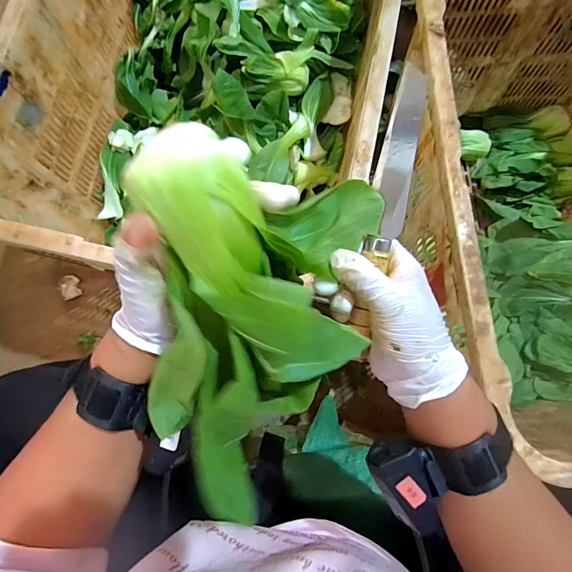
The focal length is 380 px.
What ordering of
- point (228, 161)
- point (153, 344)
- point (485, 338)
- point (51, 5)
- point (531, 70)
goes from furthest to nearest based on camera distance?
point (531, 70), point (51, 5), point (485, 338), point (153, 344), point (228, 161)

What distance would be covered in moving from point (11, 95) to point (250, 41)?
342 mm

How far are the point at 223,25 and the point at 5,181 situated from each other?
0.419 m

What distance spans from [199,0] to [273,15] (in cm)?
12.6

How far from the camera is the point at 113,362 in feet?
0.875

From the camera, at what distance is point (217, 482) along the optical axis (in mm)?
229

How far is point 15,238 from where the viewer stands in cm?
42.7

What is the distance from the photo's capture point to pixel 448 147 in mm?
444

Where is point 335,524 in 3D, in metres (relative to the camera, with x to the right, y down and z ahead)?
(0.052, 0.252, 0.405)

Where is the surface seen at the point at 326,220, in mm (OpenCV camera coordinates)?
(29, -46, 270)

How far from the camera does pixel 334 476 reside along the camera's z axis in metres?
0.485

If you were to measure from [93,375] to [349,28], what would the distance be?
25.62 inches

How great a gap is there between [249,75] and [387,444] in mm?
556

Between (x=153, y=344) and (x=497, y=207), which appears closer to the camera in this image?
(x=153, y=344)

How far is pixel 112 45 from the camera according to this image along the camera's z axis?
680 mm

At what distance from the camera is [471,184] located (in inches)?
31.95

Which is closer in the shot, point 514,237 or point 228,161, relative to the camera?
point 228,161

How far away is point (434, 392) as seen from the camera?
0.256 metres

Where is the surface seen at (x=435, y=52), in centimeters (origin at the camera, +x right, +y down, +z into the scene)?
(18.2, -28.5, 46.8)

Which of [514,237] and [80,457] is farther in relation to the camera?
[514,237]

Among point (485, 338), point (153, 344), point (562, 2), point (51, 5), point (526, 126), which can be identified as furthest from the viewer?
point (526, 126)

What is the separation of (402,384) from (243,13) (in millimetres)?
608

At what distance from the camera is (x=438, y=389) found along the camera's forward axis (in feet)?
0.842
